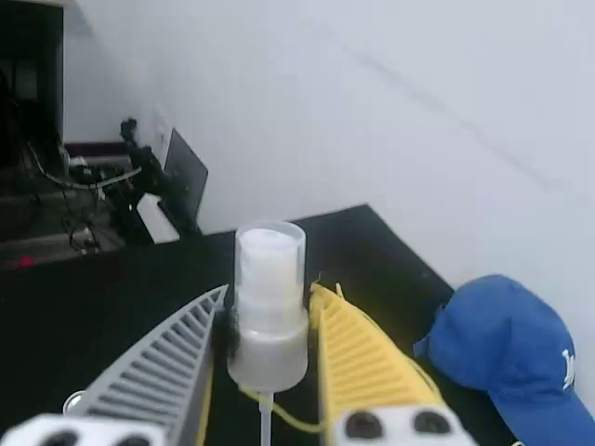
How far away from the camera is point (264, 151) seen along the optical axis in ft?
3.652

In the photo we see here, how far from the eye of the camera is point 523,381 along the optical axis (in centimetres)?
49.7

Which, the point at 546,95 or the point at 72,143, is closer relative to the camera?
the point at 546,95

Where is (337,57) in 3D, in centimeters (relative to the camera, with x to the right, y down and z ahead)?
(10.1, -32.6, 85.9)

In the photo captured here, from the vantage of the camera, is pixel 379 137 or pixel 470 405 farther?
pixel 379 137

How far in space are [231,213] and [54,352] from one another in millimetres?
874

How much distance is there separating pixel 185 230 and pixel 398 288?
1000 millimetres

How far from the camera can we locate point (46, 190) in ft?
6.097

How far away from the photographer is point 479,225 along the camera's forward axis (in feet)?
2.180

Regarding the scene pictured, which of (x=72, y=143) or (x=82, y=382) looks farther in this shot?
(x=72, y=143)

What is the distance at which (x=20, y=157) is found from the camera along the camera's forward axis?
1903 millimetres

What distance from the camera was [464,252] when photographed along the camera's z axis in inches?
27.16

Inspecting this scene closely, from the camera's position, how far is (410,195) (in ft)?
2.494

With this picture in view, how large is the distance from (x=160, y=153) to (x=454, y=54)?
1296 millimetres

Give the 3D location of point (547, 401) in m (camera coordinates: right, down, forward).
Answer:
(0.306, 0.216, 0.498)

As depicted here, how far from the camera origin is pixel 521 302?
53.3cm

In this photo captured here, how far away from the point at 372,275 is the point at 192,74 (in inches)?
39.38

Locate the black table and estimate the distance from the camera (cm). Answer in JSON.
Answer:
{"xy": [140, 289], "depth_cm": 52.5}

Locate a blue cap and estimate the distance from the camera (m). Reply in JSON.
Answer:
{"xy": [507, 357], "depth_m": 0.507}
